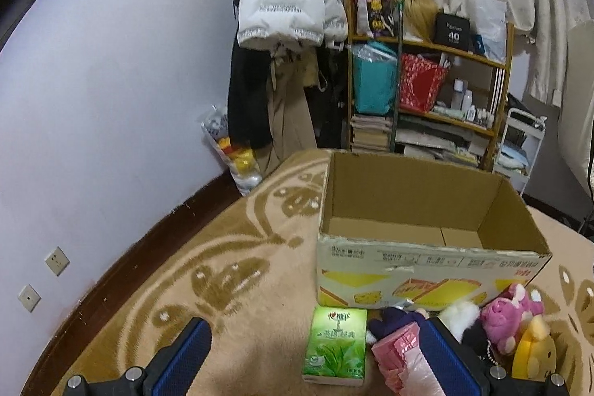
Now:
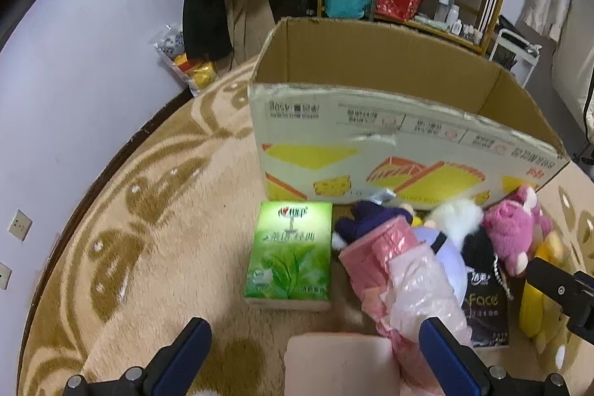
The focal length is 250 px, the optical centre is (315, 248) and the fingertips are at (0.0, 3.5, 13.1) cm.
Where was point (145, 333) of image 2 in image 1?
[213, 394]
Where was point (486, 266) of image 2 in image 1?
[481, 350]
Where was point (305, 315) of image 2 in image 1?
[344, 388]
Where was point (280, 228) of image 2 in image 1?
[330, 327]
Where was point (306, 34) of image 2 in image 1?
[349, 167]
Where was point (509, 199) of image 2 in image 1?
[501, 296]
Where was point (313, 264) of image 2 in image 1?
[353, 354]
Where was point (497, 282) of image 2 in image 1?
[489, 360]
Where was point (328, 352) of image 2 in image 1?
out of view
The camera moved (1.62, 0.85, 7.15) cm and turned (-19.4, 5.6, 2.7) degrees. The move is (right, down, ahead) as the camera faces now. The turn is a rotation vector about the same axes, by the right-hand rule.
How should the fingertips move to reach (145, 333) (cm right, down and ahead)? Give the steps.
Same point in image 1: (213, 394)
Lens distortion: too large to triangulate
Estimated depth ~ 15.3 cm
Right of the camera ~ -13.3 cm
Down from the camera ~ 6.7 cm
Offset = (right, down, depth) - fingertips = (-13.3, 6.7, 15.3) - (0.0, 3.5, 13.1) = (-13.3, 3.2, 2.2) cm
Is that point where the fingertips would close? no
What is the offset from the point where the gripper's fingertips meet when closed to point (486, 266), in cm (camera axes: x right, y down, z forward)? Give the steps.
Same point in image 1: (481, 350)
Lens distortion: too large to triangulate
Estimated depth ~ 16.1 cm
Right of the camera ~ 13.4 cm
Down from the camera ~ 1.4 cm
Offset = (right, down, depth) - fingertips = (13.4, 1.4, 16.1) - (0.0, 3.5, 13.1) = (13.4, -2.1, 3.0) cm
Is that point where the fingertips would close? no
